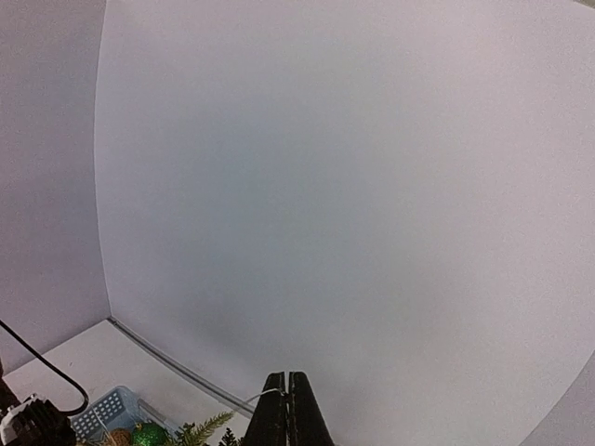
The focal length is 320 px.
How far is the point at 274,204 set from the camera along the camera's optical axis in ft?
1.722

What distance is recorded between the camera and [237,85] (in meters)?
0.497

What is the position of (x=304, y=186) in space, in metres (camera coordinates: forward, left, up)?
(0.492, -0.021, 0.058)

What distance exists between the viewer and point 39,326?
665 mm

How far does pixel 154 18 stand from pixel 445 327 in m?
0.803

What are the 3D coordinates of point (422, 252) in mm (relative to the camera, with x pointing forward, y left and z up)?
(436, -191, -41)

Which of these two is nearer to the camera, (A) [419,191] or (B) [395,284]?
(A) [419,191]

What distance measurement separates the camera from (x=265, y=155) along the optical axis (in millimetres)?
508

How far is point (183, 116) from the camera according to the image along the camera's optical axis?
22.19 inches

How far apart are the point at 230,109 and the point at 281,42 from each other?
0.144 m

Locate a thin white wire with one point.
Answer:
(263, 394)

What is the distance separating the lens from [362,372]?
53.6 centimetres

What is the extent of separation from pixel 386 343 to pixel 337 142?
33.8 centimetres

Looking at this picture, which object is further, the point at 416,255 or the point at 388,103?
the point at 416,255

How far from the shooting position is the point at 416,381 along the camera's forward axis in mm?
491

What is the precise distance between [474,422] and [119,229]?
924mm

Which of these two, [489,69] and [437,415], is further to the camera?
[437,415]

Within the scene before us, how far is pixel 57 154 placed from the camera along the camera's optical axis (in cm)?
62.9
